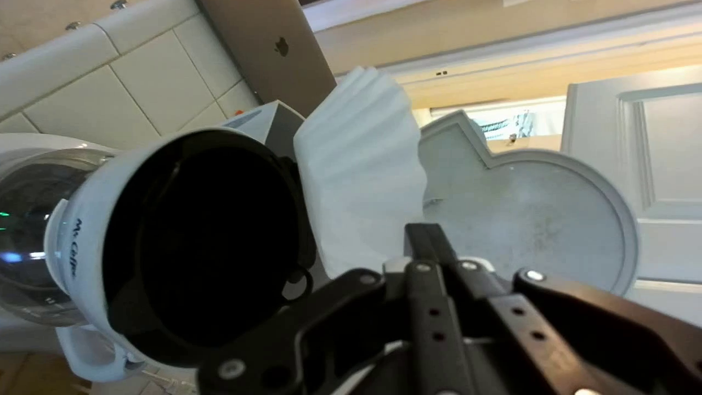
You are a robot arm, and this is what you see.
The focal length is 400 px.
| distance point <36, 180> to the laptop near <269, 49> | 18.5 inches |
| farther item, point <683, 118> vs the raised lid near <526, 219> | point <683, 118> |
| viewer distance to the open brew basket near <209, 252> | 10.5 inches |
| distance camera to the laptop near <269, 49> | 28.0 inches |
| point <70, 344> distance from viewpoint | 14.7 inches |
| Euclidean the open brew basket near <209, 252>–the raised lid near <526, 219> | 10.0 inches |
